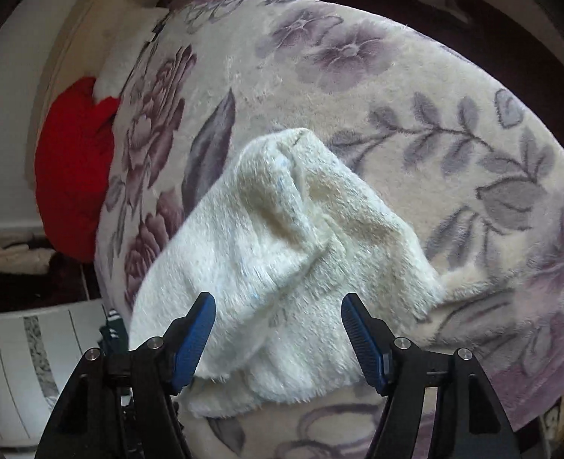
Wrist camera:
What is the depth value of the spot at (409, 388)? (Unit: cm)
5.2
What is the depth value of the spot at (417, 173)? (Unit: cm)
20.7
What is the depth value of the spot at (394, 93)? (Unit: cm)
21.7
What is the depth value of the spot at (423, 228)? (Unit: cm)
20.3
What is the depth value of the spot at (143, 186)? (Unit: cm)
55.5
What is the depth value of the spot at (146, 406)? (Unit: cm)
4.4
